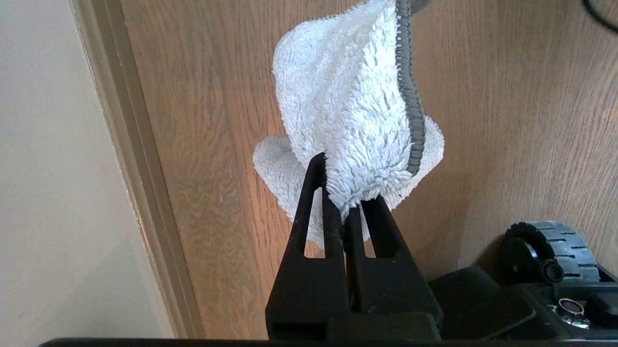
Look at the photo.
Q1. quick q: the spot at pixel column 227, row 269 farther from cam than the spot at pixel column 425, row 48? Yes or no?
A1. yes

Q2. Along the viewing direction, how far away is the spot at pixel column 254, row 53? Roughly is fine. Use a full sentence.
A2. The camera sees the spot at pixel column 254, row 53 at a depth of 42 centimeters.

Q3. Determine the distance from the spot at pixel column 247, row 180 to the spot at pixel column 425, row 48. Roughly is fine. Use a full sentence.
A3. The 3D distance between the spot at pixel column 247, row 180 and the spot at pixel column 425, row 48 comes to 32 centimeters.

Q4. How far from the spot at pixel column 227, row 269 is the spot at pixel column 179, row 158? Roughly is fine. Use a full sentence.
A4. Going straight from the spot at pixel column 179, row 158 to the spot at pixel column 227, row 269 covers 22 centimeters.

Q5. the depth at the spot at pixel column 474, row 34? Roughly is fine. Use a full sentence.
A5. From the lens, the spot at pixel column 474, row 34 is about 41 centimeters away.

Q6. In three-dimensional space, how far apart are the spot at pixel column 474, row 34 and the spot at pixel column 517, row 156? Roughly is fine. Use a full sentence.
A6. A straight line from the spot at pixel column 474, row 34 to the spot at pixel column 517, row 156 would be 20 centimeters long.

